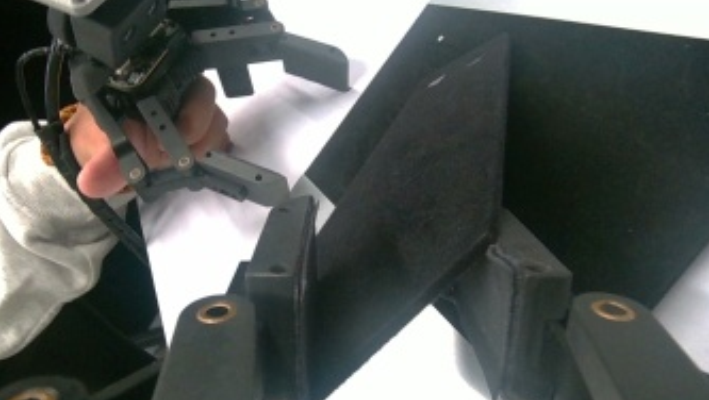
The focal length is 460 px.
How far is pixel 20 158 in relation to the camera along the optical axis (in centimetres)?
31.2

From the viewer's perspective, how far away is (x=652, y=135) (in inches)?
5.32

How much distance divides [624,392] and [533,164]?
0.368 ft

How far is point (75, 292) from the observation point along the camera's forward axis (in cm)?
35.2

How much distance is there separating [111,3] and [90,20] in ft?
0.04

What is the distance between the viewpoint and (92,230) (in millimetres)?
346

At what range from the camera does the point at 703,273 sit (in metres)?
0.11

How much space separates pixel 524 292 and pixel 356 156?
0.509 ft

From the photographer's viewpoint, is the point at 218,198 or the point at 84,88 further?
the point at 218,198

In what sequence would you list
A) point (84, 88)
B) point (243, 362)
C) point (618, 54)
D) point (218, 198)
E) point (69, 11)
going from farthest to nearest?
point (218, 198) → point (84, 88) → point (69, 11) → point (618, 54) → point (243, 362)

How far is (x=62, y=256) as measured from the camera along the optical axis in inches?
13.17

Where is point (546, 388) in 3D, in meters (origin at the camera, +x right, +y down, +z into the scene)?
(0.031, 0.031, 0.075)

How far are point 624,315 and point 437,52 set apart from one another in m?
0.17

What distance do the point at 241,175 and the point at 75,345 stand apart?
0.31m

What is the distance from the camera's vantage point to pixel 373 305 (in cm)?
8.5

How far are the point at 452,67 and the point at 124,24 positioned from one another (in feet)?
0.47

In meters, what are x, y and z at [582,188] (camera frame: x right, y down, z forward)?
(0.069, -0.004, 0.141)

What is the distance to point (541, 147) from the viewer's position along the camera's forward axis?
15.8cm

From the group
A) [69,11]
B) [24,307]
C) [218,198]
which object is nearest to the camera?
[69,11]

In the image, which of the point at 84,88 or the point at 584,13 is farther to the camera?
the point at 84,88

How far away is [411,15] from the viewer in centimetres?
25.6

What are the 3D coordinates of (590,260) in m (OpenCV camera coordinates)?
(0.066, 0.017, 0.129)

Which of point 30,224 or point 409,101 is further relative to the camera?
point 30,224
